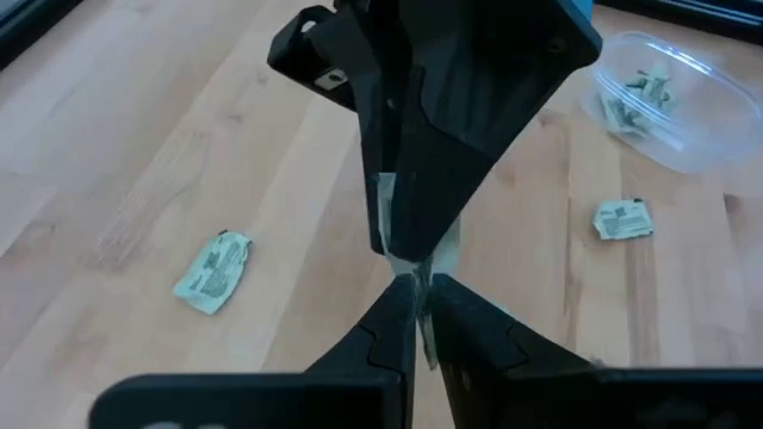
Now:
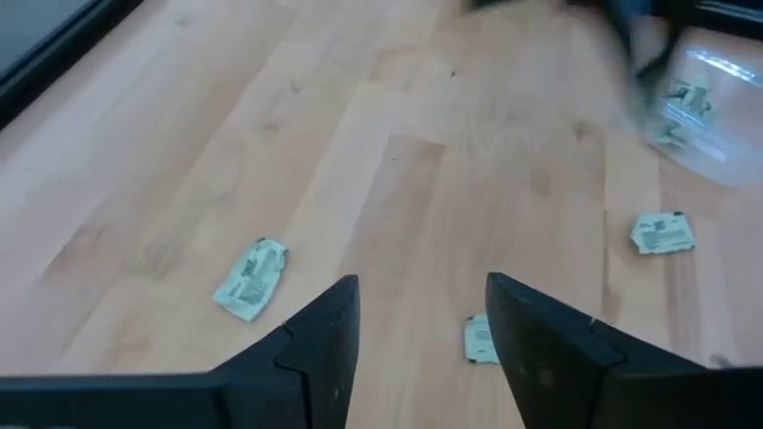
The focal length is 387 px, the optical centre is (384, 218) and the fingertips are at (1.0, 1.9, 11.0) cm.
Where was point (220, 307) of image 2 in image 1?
[180, 300]
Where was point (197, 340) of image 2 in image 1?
[159, 333]
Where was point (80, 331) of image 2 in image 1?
[33, 328]
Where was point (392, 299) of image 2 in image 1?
[360, 288]
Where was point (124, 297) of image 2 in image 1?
[80, 292]
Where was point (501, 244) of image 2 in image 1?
[470, 234]
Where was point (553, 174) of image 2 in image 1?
[520, 165]
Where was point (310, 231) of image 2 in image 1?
[275, 223]
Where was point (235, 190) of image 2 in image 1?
[197, 182]
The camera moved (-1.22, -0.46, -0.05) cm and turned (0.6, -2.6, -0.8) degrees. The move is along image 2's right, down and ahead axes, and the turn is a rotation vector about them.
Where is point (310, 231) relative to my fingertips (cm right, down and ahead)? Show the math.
Match in image 1: (275, 223)
Lens distortion: small
With the camera's turn undone = (275, 223) rotated by (-0.6, 2.6, 0.8) degrees = (294, 226)
Disparity in x = 294 - 310 = -16 px
Pixels from centre = 294 - 384 = -90 px
Depth = (focal length * move right - pixels from centre * move ahead) / disparity = (387 * (-1.22) - (-90) * (-0.05)) / (-16) = (-472.14 - 4.5) / (-16) = -476.64 / (-16) = 29.8 cm
Right of the camera = (x - centre x) * depth / focal length = (310 - 384) * 29.8 / 387 = -5.7 cm
Down from the camera = (y - centre y) * depth / focal length = (231 - 218) * 29.8 / 387 = 1.0 cm
Offset = (right, down, depth) - fingertips = (-5.7, 1.0, 29.8) - (1.0, 1.9, 11.0) = (-6.7, -0.9, 18.8) cm
Between the fingers? no
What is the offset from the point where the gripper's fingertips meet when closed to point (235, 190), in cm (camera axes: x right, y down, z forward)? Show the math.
Match in image 1: (197, 182)
Lens distortion: small
With the camera's turn undone = (197, 182) rotated by (-0.6, 2.6, 0.8) degrees = (219, 184)
Disparity in x = 219 - 235 = -16 px
Pixels from centre = 219 - 384 = -165 px
Depth = (focal length * move right - pixels from centre * move ahead) / disparity = (387 * (-1.22) - (-165) * (-0.05)) / (-16) = (-472.14 - 8.25) / (-16) = -480.39 / (-16) = 30.0 cm
Right of the camera = (x - centre x) * depth / focal length = (235 - 384) * 30.0 / 387 = -11.6 cm
Down from the camera = (y - centre y) * depth / focal length = (190 - 218) * 30.0 / 387 = -2.2 cm
Offset = (right, down, depth) - fingertips = (-11.6, -2.2, 30.0) - (1.0, 1.9, 11.0) = (-12.6, -4.1, 19.0) cm
Between the fingers? no
